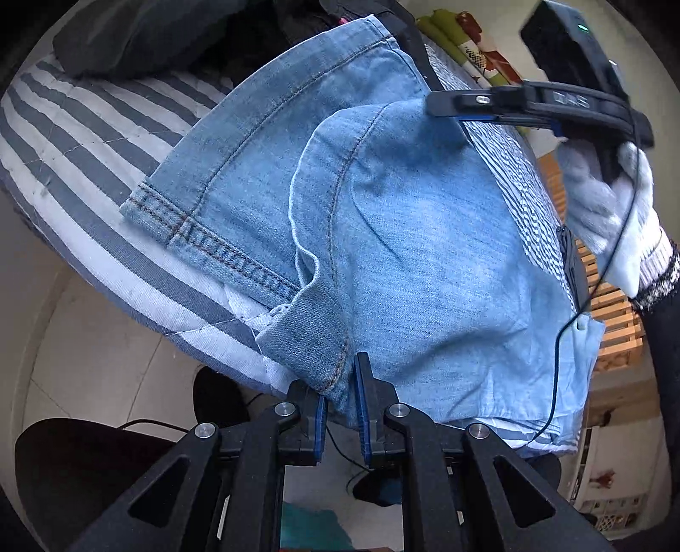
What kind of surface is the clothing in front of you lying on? It is lying on a padded surface covered in grey and white striped fabric.
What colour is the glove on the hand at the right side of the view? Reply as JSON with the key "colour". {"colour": "white"}
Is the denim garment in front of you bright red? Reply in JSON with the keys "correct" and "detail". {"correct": false, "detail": "The denim garment is light blue, not bright red."}
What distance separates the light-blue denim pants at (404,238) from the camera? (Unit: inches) 7.4
